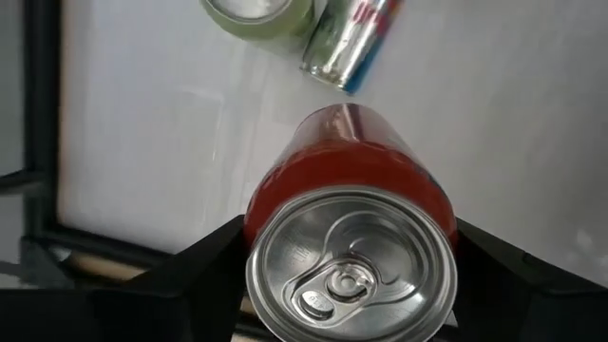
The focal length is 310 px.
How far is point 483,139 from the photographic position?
295 mm

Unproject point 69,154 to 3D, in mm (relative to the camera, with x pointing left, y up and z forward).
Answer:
(246, 20, 315)

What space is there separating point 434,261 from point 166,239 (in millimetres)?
324

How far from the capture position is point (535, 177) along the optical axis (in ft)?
0.998

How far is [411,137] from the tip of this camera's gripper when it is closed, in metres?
0.215

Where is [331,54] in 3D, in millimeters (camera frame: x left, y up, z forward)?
(-18, 91, 233)

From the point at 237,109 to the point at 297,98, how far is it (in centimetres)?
6.0

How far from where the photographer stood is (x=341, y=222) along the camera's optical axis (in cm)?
7.8

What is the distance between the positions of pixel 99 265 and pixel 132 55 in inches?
8.99

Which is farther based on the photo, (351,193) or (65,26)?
(65,26)

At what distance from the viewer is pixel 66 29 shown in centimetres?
28.1

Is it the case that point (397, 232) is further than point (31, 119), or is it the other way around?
point (31, 119)

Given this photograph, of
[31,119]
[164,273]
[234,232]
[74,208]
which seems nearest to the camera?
[164,273]

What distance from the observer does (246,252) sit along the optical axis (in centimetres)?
9.4

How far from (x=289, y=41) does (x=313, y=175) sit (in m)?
0.156

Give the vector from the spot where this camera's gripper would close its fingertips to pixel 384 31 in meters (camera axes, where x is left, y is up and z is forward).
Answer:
(-0.049, 0.128, 0.125)

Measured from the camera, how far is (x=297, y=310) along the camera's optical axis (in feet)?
0.268

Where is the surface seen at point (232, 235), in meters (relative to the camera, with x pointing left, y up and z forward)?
(0.021, -0.017, 0.088)

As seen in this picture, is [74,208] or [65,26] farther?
[74,208]

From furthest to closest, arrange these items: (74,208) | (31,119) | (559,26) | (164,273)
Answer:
(74,208) → (31,119) → (559,26) → (164,273)

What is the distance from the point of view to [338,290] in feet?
0.266

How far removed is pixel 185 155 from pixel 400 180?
277 millimetres

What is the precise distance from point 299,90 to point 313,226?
0.229m

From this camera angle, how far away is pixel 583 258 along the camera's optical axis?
330 mm

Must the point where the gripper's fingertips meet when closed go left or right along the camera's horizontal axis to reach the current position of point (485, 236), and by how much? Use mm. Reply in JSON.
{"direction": "right", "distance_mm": 41}

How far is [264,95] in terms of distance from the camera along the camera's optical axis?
0.291 m

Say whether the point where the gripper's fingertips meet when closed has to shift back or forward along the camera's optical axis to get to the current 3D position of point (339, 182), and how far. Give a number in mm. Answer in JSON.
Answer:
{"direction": "back", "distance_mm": 32}
